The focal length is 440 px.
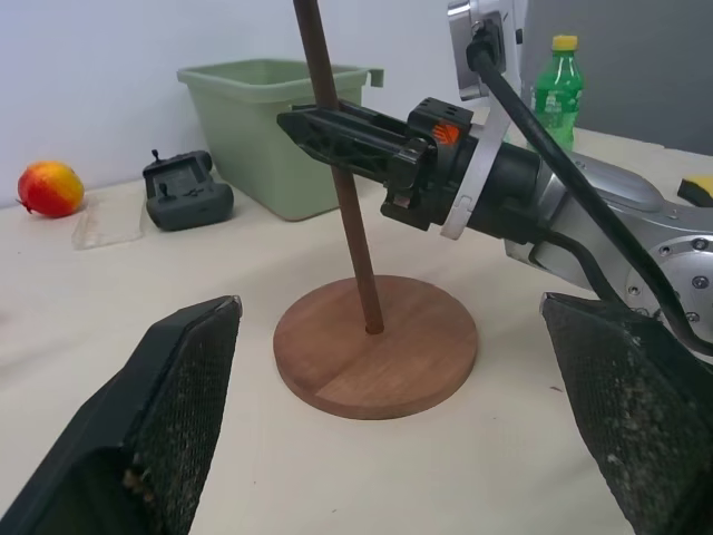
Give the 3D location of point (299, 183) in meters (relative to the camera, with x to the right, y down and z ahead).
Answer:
(-0.060, -0.093, 0.478)

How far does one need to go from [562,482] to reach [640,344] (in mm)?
182

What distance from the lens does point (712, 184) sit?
0.494 meters

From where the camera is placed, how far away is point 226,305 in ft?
0.310

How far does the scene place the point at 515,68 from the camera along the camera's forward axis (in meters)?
0.187

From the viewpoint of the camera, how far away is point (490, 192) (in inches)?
8.39

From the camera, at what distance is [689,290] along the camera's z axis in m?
0.189

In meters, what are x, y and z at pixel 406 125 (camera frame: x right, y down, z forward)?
(0.027, -0.077, 0.236)

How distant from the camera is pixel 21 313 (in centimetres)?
38.3

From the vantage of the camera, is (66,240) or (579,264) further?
(66,240)

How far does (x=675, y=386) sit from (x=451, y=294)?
30.1 cm

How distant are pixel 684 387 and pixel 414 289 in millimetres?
288

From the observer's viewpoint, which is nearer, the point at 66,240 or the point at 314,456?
the point at 314,456

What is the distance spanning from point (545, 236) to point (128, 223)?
1.589 ft

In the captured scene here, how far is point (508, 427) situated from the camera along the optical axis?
0.246 metres

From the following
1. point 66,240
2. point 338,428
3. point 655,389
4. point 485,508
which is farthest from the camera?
point 66,240

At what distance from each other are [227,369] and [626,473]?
7.6cm

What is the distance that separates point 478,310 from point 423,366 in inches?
3.45

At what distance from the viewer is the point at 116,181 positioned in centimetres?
64.4

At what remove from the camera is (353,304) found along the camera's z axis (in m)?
0.336

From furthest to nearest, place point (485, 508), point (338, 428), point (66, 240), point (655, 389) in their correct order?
point (66, 240) > point (338, 428) > point (485, 508) > point (655, 389)

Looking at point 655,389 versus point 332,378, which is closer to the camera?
point 655,389

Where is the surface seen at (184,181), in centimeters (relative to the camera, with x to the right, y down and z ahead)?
(-21.7, -11.3, 56.2)
